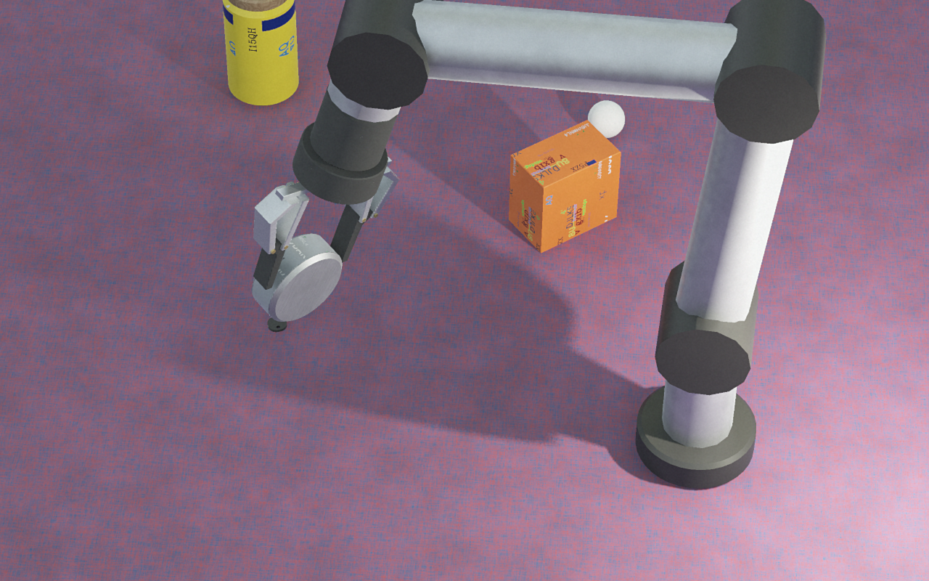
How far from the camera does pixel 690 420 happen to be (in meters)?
2.56

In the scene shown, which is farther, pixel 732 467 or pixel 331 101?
pixel 732 467

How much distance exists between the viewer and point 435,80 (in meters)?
2.99

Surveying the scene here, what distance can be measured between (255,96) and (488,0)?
1.029ft

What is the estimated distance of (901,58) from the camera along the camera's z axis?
9.918 ft

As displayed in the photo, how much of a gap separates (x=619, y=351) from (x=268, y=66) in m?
0.51

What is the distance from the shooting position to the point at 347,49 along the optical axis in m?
2.31

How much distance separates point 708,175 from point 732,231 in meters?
0.06

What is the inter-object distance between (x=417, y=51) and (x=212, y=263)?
0.56m

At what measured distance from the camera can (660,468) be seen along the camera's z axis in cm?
258.5

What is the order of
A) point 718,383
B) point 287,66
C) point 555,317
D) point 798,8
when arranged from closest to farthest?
point 798,8
point 718,383
point 555,317
point 287,66

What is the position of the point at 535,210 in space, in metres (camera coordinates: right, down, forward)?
(0.072, -0.081, 2.777)

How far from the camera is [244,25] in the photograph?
287.1 centimetres

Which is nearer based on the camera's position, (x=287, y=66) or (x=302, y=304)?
(x=302, y=304)

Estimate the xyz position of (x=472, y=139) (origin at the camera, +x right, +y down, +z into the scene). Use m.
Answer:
(0.009, -0.162, 2.926)

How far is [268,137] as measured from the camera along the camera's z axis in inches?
115.12

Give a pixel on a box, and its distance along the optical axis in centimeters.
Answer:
(564,186), 275.7 centimeters

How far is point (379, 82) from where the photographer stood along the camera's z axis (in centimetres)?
233.1

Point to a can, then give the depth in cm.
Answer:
(300, 279), 251.2 cm
